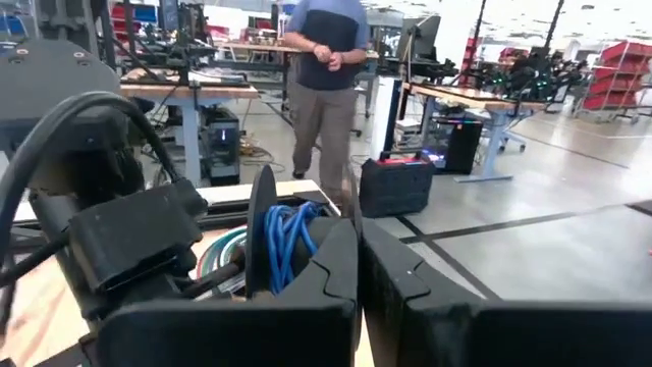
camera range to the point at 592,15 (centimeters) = 434.3
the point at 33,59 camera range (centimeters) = 18.1
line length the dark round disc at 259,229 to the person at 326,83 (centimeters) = 212.5
